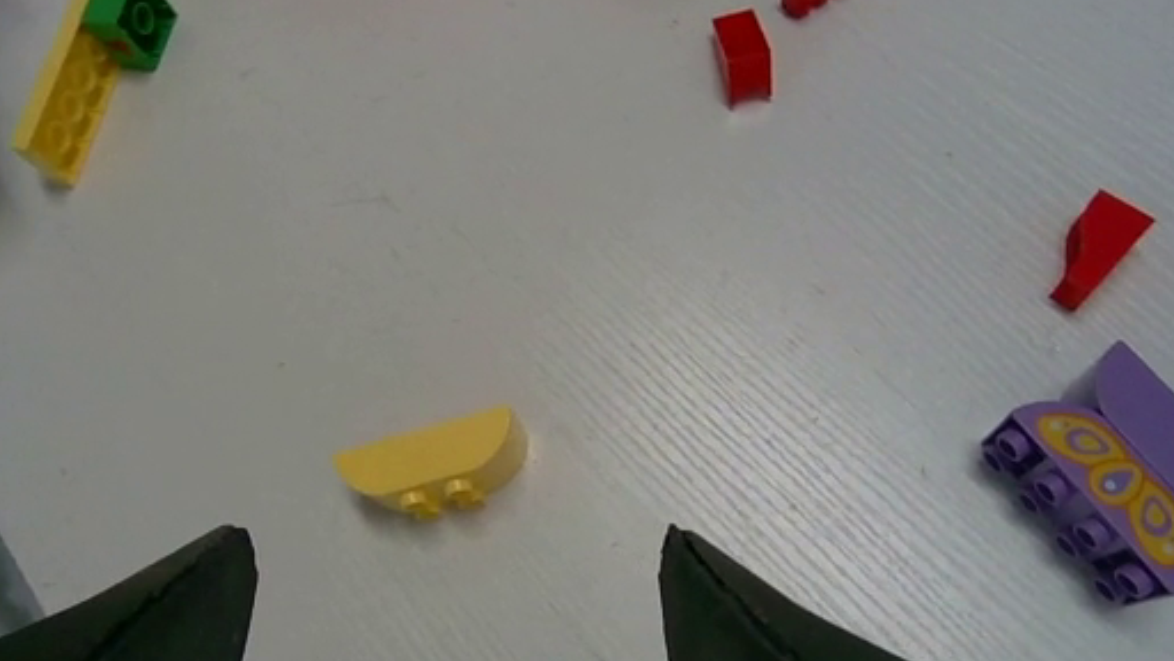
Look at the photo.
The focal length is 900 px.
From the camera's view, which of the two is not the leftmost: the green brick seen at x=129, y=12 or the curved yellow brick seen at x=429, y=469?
the curved yellow brick
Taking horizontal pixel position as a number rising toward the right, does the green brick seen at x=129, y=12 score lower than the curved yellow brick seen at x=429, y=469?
yes
